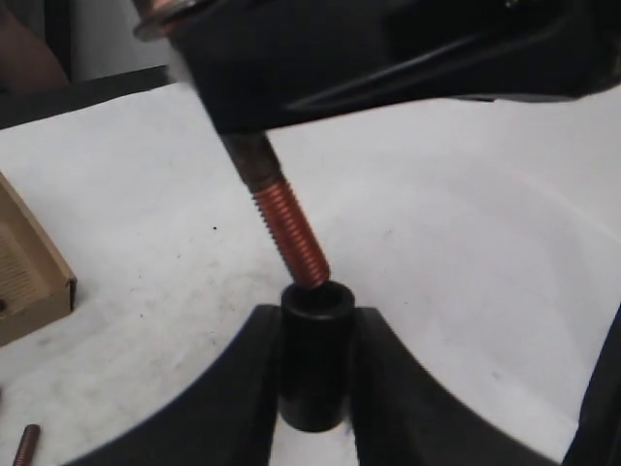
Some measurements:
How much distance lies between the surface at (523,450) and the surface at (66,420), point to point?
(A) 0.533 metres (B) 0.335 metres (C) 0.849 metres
(B)

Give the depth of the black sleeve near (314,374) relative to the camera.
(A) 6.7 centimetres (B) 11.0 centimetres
(B)

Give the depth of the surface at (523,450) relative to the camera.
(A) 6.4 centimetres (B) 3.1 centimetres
(A)

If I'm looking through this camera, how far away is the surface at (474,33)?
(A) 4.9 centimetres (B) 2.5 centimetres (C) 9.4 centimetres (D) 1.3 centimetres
(C)

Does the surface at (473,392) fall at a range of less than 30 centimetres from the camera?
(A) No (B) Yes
(A)

